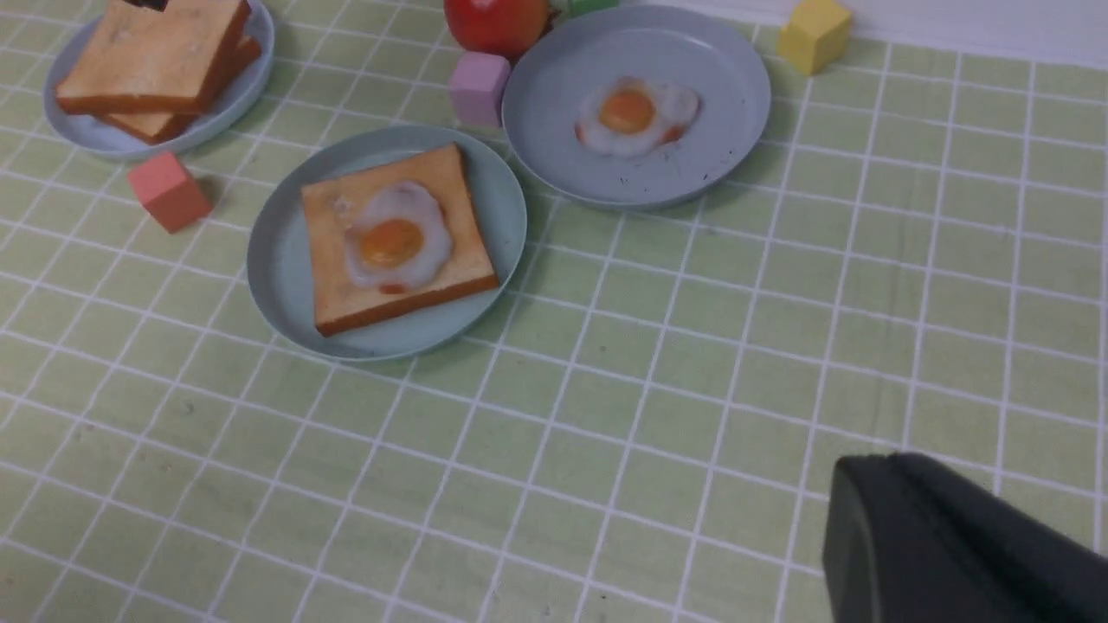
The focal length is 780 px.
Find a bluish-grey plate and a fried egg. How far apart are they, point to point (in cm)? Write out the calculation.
Bluish-grey plate: pixel (652, 41), depth ≈ 59.8 cm
Fried egg: pixel (636, 115), depth ≈ 55.2 cm
Gap across the image ≈ 6.9 cm
Depth gap = 59.8 − 55.2 = 4.6 cm
Total distance = √(gap across the image² + depth gap²) = √(6.9² + 4.6²) = 8.3 cm
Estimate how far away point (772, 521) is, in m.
0.420
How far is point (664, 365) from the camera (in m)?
0.471
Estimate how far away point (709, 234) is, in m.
0.513
